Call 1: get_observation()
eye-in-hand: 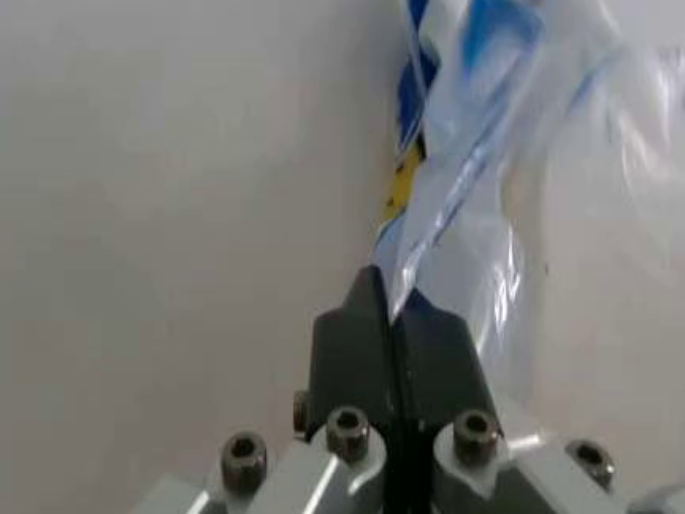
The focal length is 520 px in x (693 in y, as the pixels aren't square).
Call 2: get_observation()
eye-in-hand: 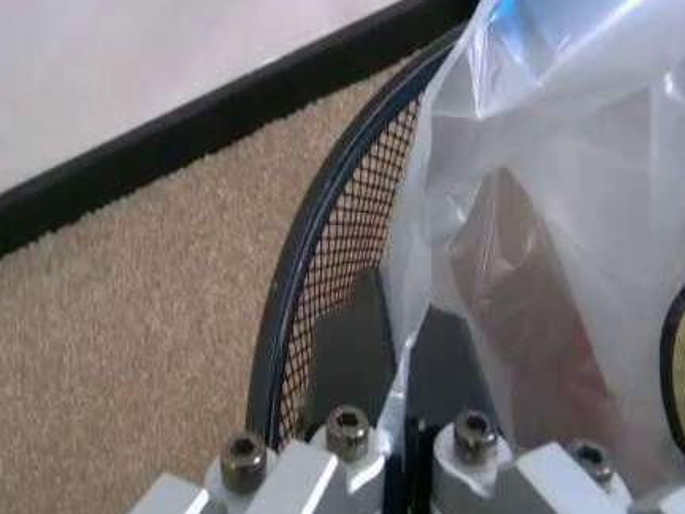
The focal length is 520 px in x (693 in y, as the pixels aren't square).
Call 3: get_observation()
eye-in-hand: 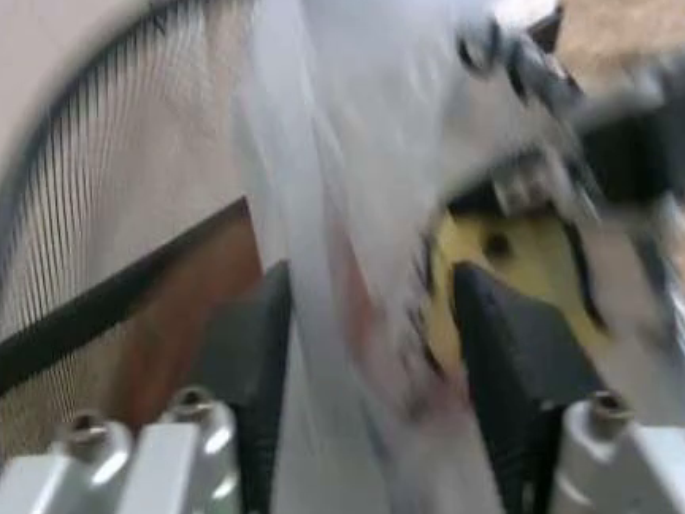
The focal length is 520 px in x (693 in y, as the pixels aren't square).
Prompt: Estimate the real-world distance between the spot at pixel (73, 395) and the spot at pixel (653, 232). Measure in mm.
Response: 559 millimetres.

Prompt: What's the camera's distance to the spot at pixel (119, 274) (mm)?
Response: 569 millimetres.

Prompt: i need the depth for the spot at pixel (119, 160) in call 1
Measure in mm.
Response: 366 millimetres.

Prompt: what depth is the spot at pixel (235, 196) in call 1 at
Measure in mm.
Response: 399 millimetres.

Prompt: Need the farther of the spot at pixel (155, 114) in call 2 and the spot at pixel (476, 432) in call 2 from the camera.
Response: The spot at pixel (155, 114) in call 2.

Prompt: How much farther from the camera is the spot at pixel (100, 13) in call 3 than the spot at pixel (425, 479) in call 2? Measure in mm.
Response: 338 millimetres.

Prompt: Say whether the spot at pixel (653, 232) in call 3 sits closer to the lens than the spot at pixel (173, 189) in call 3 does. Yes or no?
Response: Yes.

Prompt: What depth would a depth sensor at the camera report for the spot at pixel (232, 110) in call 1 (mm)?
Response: 379 millimetres.

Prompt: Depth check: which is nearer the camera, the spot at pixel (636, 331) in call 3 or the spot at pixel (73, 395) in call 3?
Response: The spot at pixel (636, 331) in call 3.

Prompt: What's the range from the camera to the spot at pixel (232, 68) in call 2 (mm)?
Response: 474 millimetres.

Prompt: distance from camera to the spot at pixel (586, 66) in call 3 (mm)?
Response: 790 millimetres.

